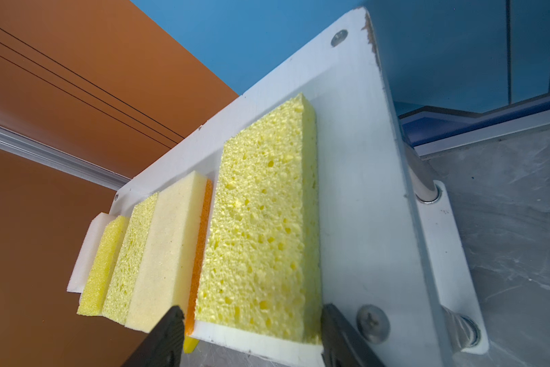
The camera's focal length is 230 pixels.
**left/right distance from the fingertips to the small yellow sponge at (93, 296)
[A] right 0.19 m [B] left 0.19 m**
B

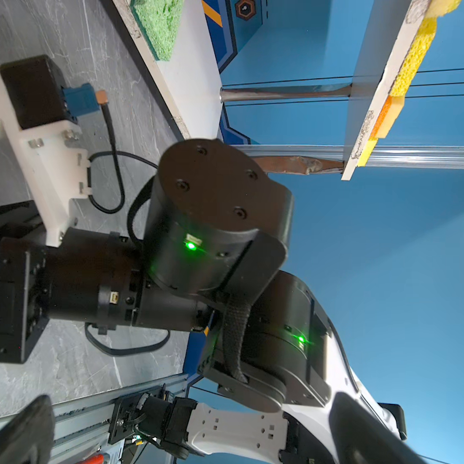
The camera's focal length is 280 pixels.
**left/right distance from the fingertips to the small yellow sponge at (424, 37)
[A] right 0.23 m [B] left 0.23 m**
A

